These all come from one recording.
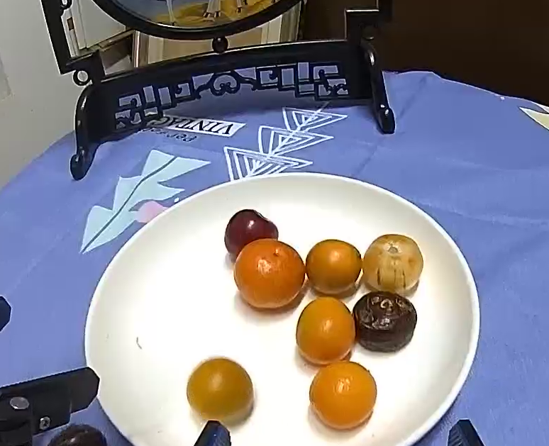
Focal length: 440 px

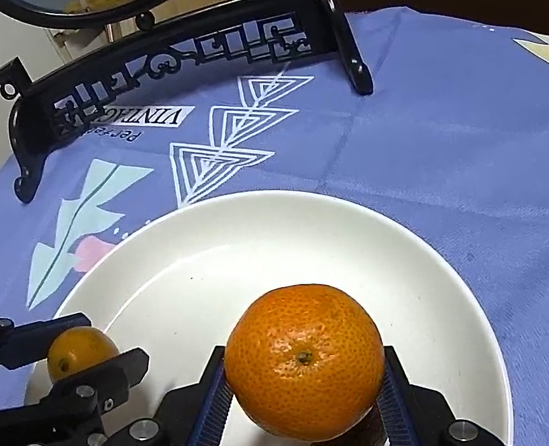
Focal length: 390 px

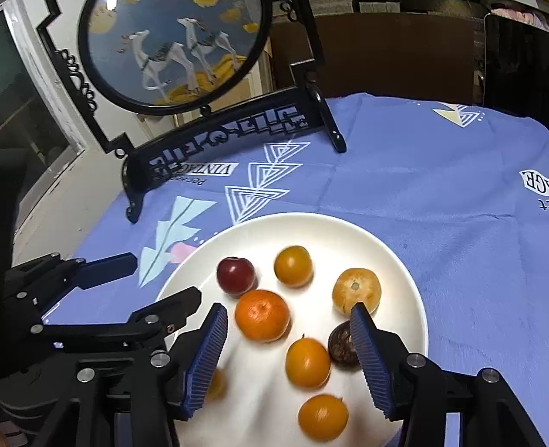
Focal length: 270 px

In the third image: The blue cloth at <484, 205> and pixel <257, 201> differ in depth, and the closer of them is the blue cloth at <484, 205>.
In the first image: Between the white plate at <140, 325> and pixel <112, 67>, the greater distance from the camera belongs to pixel <112, 67>.
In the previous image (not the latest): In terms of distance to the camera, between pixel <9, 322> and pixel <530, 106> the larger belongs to pixel <530, 106>.
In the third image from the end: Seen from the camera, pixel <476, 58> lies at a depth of 101.7cm.
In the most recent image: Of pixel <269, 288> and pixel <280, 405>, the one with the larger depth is pixel <269, 288>.
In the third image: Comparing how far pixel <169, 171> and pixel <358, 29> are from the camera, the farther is pixel <358, 29>.
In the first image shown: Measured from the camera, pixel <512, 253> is 31.7cm away.
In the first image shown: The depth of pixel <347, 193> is 35.1cm.
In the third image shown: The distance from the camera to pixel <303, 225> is 27.3cm.
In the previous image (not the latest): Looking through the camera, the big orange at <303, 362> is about 9.1cm away.
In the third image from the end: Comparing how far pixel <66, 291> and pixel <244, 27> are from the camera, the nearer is pixel <66, 291>.
